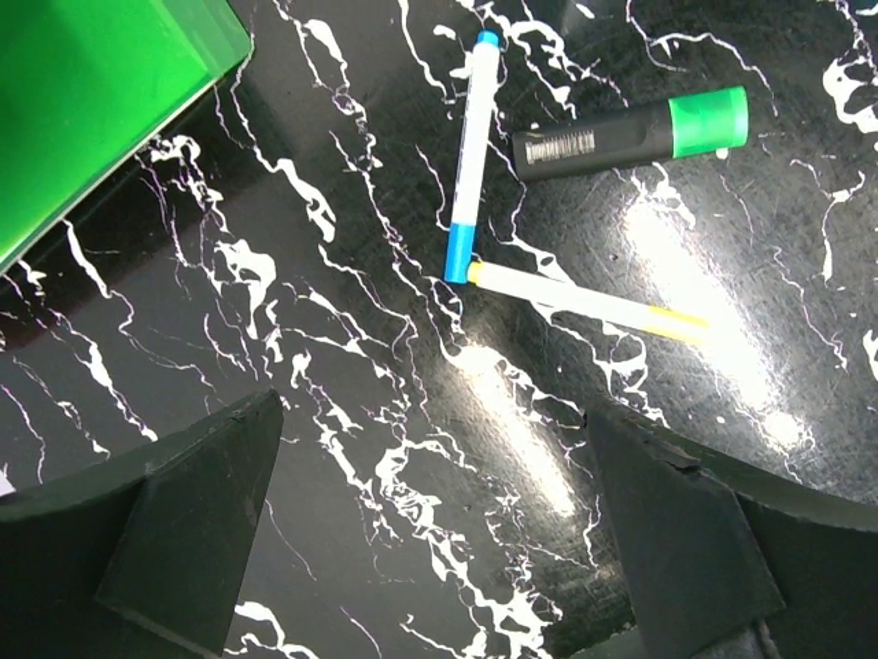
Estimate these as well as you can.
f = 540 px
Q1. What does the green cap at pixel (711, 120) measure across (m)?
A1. about 0.033 m

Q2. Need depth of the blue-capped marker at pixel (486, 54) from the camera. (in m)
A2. about 0.260 m

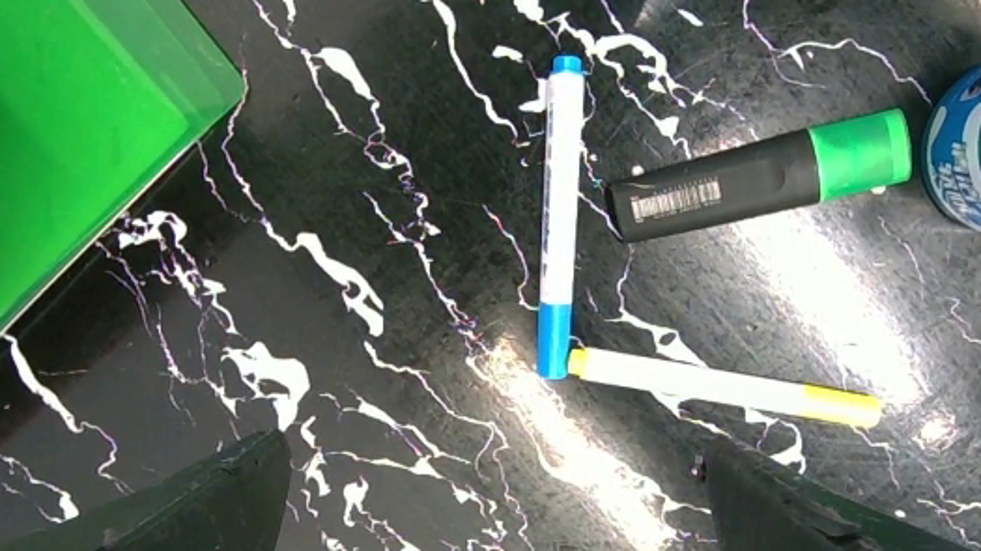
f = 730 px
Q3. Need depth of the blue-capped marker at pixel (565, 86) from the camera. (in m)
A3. about 0.271 m

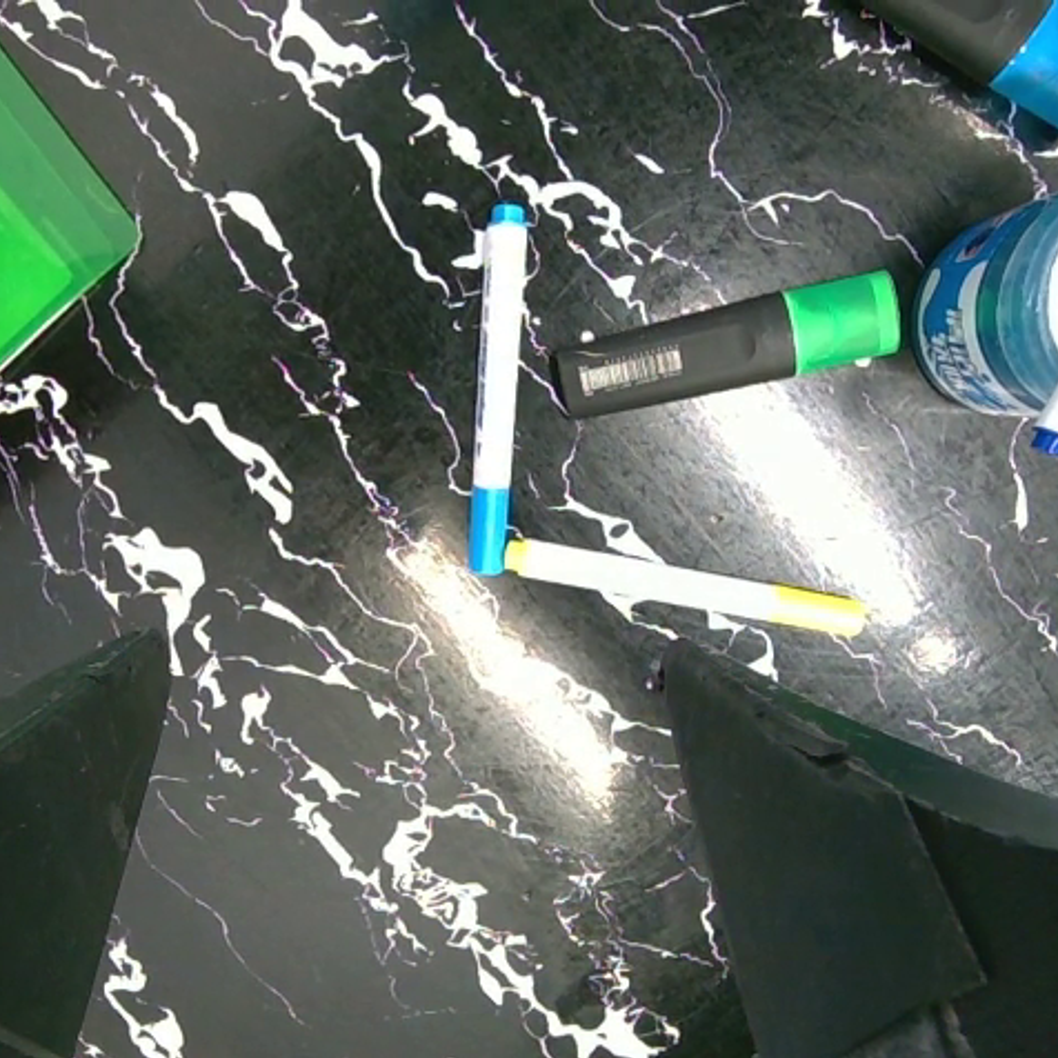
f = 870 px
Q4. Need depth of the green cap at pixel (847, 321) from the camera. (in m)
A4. about 0.268 m

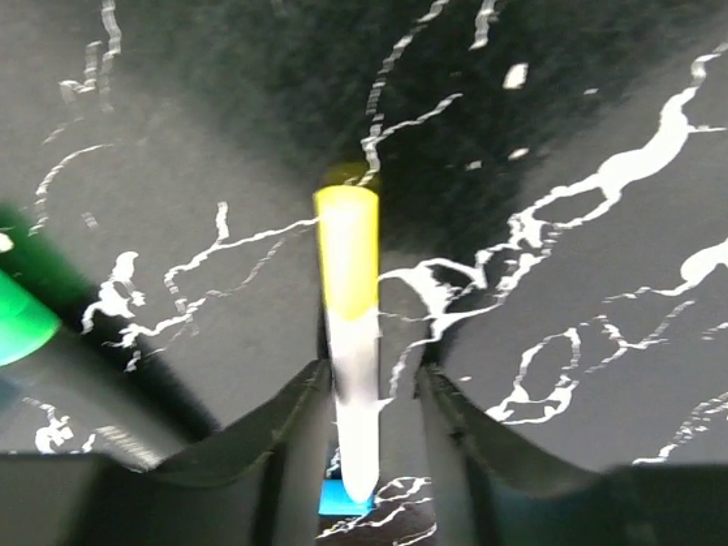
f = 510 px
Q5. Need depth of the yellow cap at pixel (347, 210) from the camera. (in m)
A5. about 0.108 m

